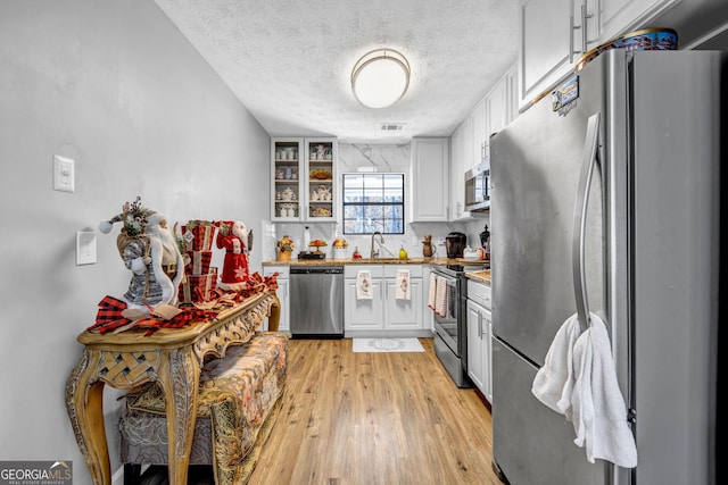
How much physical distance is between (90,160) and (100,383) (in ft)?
2.95

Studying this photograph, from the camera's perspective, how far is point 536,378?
3.61ft

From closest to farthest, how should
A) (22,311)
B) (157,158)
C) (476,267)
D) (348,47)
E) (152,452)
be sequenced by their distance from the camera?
1. (22,311)
2. (152,452)
3. (157,158)
4. (348,47)
5. (476,267)

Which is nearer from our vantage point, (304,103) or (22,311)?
(22,311)

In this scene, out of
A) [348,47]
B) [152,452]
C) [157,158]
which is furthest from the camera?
[348,47]

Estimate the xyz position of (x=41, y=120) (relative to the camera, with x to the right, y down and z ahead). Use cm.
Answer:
(-114, -43, 120)

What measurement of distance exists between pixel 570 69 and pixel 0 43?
199cm

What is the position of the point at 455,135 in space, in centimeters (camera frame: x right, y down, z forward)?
(109, -127, 405)

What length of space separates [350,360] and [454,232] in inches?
84.7

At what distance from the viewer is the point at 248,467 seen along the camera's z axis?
5.34ft

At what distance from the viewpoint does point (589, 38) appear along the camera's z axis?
1282mm

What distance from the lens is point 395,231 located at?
186 inches

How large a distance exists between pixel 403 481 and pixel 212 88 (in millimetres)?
2850

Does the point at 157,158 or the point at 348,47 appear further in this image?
the point at 348,47

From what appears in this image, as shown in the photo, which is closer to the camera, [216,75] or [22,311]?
[22,311]

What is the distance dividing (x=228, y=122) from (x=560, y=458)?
309cm

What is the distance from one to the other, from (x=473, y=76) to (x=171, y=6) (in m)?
2.14

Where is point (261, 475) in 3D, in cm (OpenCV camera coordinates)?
(-51, 116, 170)

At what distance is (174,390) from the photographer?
1226 mm

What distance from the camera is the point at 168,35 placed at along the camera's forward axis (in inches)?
79.0

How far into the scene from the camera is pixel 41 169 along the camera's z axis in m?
1.20

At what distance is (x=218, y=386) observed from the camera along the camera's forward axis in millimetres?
1514

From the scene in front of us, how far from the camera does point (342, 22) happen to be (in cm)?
205
